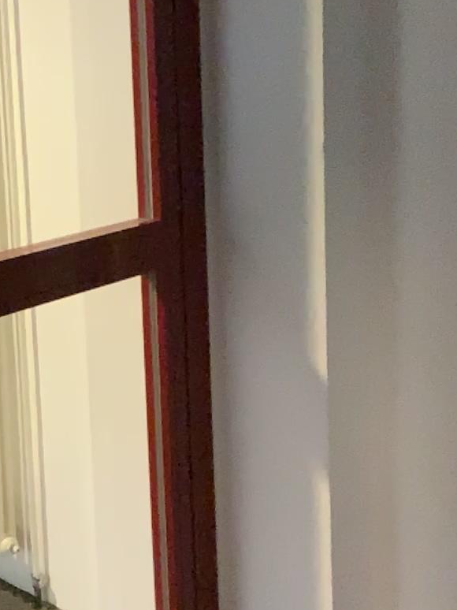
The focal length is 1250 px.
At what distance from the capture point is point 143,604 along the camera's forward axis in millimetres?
2652

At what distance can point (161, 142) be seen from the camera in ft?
7.64

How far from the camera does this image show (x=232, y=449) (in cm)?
240

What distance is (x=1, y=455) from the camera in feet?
10.3

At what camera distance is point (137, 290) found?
2.37 m

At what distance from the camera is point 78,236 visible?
2.31 metres

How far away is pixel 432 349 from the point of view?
2.33 metres

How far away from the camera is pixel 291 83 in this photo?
7.13 feet

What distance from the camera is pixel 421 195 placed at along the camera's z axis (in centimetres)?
228
